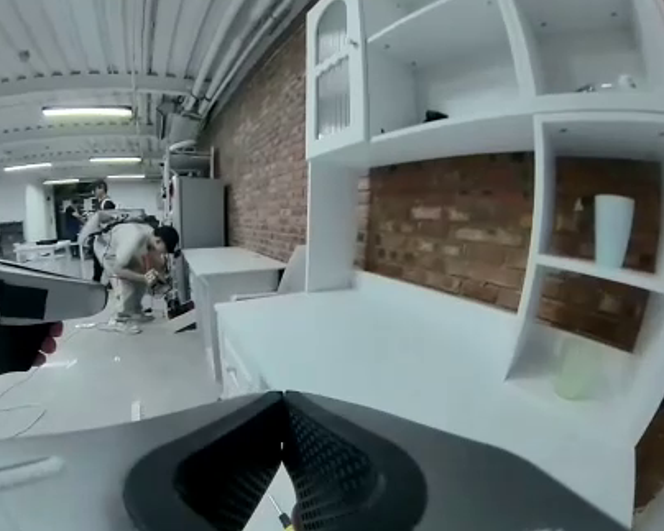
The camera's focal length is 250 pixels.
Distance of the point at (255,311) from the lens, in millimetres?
734 mm
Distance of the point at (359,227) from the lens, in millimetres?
1124 mm
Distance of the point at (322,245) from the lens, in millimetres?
956 mm
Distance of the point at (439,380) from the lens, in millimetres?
438 mm
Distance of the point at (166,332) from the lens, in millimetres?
1976 mm
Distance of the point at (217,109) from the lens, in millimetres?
2780 mm
